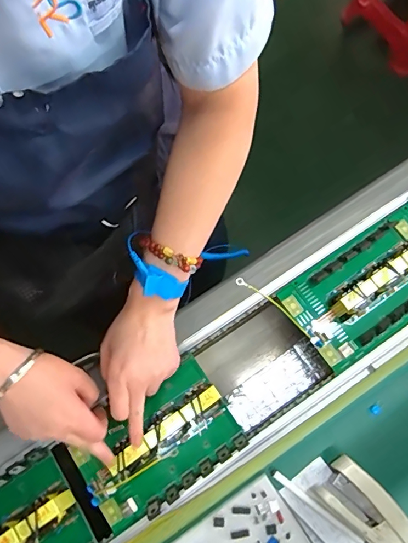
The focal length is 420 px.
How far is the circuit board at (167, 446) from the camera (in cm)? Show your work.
Edges: (92, 504), (226, 399)
Actual span ≈ 18.8 cm
Span in the image = √((226 − 92)² + (504 − 399)²) = 170 px
Depth = focal length × actual span ÷ span in the image = 420 × 18.8 ÷ 170 = 46.4 cm
